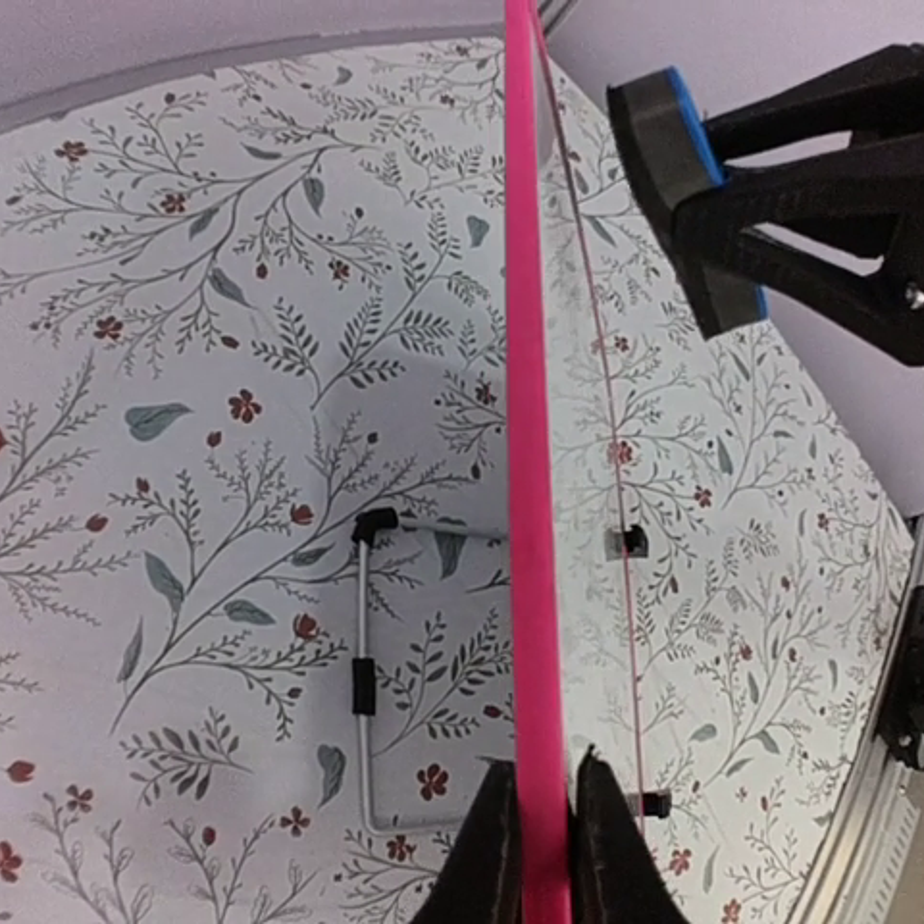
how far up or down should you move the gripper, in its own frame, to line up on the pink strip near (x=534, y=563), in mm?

You'd move 35 millimeters up.

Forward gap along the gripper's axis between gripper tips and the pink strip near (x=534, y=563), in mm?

Around 12 millimeters to go.

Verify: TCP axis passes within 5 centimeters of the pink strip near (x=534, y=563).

Yes

